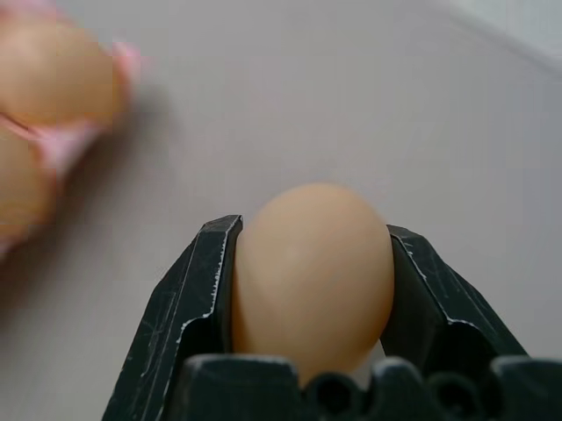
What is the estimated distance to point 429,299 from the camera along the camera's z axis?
6.3 centimetres

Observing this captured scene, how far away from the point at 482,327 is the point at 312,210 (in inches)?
1.50

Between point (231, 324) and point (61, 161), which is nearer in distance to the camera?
point (231, 324)

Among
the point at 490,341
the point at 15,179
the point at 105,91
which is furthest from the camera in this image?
the point at 105,91

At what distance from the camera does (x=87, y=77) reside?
4.81 inches

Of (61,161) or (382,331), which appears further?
(61,161)

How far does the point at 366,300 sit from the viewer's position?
70 millimetres

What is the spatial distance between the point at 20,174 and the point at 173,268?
75 millimetres

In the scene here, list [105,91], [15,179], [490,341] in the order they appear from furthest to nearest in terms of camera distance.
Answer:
[105,91]
[15,179]
[490,341]

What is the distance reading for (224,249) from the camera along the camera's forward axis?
71mm

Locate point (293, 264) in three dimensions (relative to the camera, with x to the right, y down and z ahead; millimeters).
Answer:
(3, 11, 69)

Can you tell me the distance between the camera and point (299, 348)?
67 mm

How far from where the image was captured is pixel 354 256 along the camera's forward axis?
7.1cm

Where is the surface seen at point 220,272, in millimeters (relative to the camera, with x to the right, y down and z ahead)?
(-10, 12, 65)

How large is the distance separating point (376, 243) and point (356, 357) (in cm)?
2.4

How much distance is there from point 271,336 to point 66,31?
12.3 cm

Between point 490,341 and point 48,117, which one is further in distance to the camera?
point 48,117

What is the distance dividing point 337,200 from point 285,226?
0.045 feet

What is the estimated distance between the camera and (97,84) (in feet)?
0.411

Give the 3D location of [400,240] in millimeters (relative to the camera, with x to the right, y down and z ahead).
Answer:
(27, 7, 76)

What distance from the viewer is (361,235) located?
0.241 ft

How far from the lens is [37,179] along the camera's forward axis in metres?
0.113

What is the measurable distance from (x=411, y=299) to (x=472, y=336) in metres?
0.012
